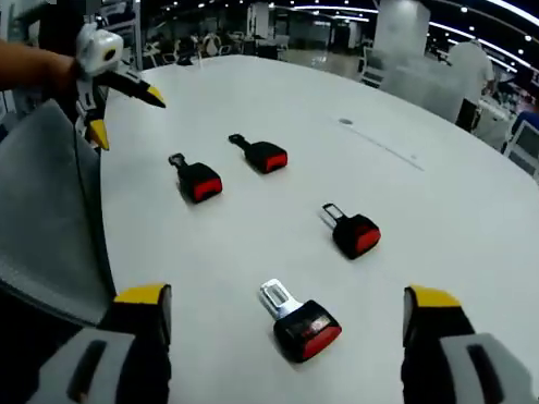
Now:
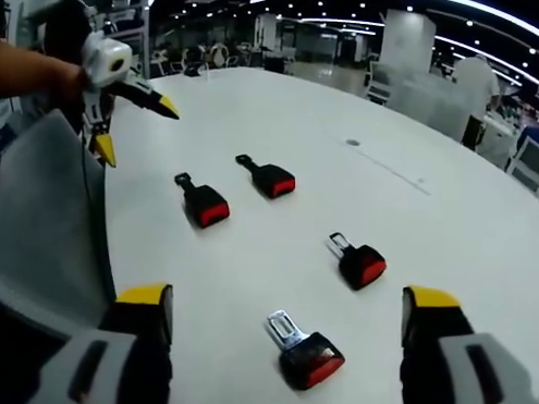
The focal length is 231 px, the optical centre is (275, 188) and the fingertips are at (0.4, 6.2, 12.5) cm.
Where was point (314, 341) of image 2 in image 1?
[309, 309]
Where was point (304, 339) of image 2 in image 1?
[298, 307]
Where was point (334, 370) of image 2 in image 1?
[331, 340]
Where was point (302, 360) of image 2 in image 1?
[298, 330]
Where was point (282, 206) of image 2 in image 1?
[275, 180]
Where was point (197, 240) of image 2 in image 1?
[190, 215]
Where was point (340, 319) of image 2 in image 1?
[335, 287]
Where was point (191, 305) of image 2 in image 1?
[185, 282]
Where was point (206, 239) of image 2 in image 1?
[199, 213]
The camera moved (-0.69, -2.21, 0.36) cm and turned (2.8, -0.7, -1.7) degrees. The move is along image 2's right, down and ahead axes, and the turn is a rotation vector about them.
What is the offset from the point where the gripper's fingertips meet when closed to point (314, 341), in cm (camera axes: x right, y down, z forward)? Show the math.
Match in image 1: (309, 309)
Lens distortion: too large to triangulate
Estimated depth ~ 17.7 cm
Right of the camera ~ 3.5 cm
Down from the camera ~ 14.1 cm
Offset = (right, down, depth) - fingertips = (3.5, 14.1, 17.7) - (0.4, 6.2, 12.5) = (3.1, 7.9, 5.2) cm
Between the fingers? no
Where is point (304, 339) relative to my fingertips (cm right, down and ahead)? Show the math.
Match in image 1: (298, 307)
Lens distortion: too large to triangulate
Estimated depth ~ 18.2 cm
Right of the camera ~ 2.7 cm
Down from the camera ~ 14.2 cm
Offset = (right, down, depth) - fingertips = (2.7, 14.2, 18.2) - (0.4, 6.2, 12.5) = (2.3, 8.0, 5.7) cm
Between the fingers? no
